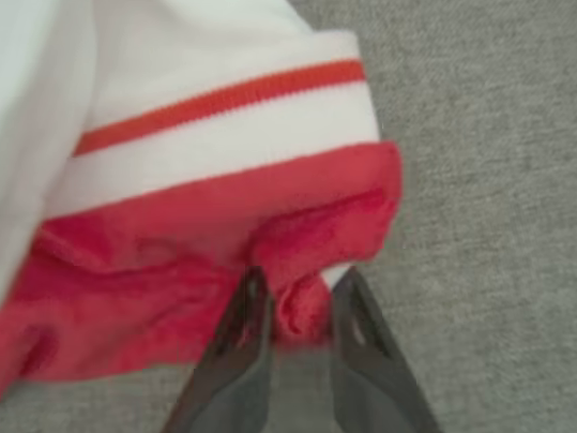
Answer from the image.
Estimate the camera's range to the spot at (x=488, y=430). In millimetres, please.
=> ~93 mm
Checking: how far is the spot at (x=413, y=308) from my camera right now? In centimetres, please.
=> ~9.7 cm
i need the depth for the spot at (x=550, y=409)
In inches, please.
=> ~3.7 in
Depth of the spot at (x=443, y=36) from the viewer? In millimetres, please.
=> ~108 mm
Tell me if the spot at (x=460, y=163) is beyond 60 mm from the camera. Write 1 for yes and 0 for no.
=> 1
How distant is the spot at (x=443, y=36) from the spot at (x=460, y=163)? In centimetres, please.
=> ~2.7 cm
